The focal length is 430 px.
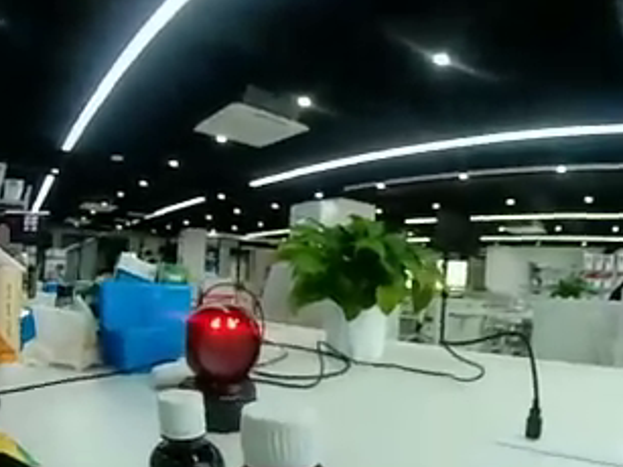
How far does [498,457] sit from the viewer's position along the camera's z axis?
0.345 m

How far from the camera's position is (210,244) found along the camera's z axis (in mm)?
5982

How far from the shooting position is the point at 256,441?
14.5cm

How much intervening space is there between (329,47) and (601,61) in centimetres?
213.6

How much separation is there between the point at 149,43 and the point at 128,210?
3999 mm

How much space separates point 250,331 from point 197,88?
4.078 metres

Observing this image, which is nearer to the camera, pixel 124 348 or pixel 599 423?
pixel 599 423

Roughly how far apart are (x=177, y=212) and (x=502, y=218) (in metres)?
4.576

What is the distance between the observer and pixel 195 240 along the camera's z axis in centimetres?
607.7

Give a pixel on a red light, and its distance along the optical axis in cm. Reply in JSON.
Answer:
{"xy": [220, 348], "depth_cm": 44.2}

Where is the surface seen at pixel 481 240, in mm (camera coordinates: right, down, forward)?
(2065, 62, 4936)

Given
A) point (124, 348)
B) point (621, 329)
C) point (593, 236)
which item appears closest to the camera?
point (124, 348)

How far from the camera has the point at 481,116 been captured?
380.4 cm

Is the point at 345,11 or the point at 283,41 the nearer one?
the point at 345,11

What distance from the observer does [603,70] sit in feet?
8.674

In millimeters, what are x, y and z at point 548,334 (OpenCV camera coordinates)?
(654, 273, 1034)

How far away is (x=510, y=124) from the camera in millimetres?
3812

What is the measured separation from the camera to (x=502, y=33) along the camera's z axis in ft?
8.802
